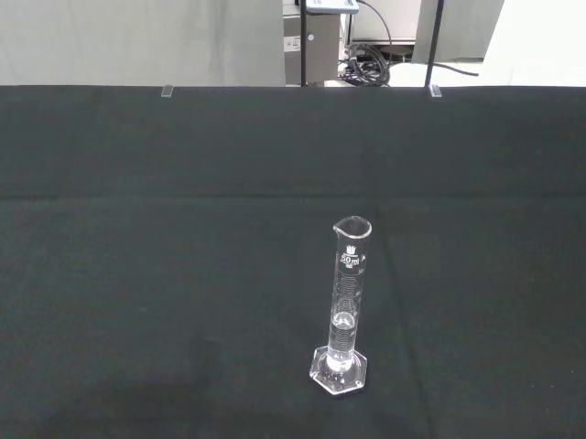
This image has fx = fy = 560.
1. Estimate depth: the spot at pixel (181, 291).
1. 33.6 centimetres
2. 24.0 centimetres
3. 65.9 centimetres
4. 47.0 centimetres
3. 65.9 centimetres
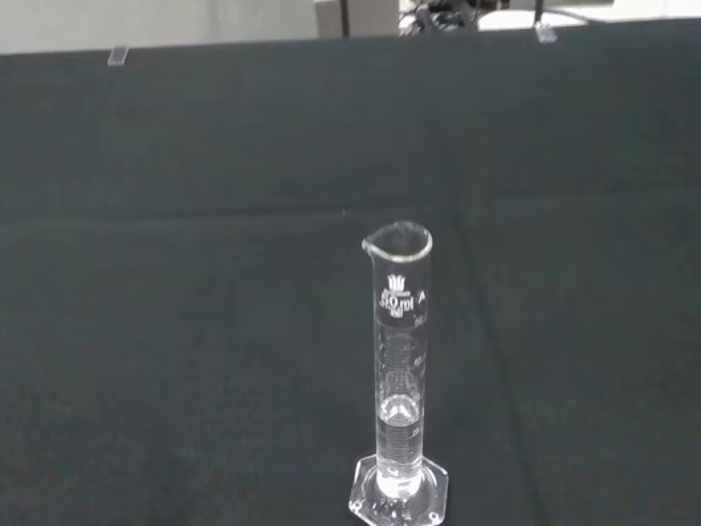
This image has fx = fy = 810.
2. Estimate depth: the measuring cylinder @ (399, 384).
1. 41.0 centimetres
2. 83.2 centimetres
3. 20.2 centimetres
1. 41.0 centimetres
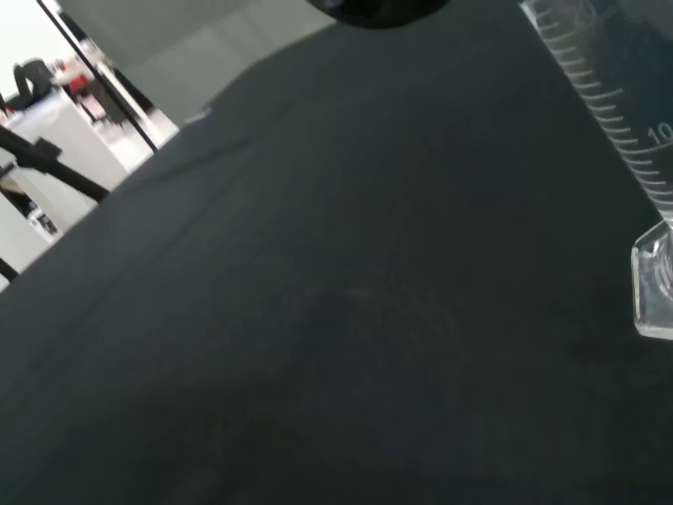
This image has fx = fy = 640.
3. Estimate depth: the spot at pixel (444, 128).
1. 83.6 centimetres
2. 8.1 centimetres
3. 17.6 centimetres
4. 38.4 centimetres
4. 38.4 centimetres
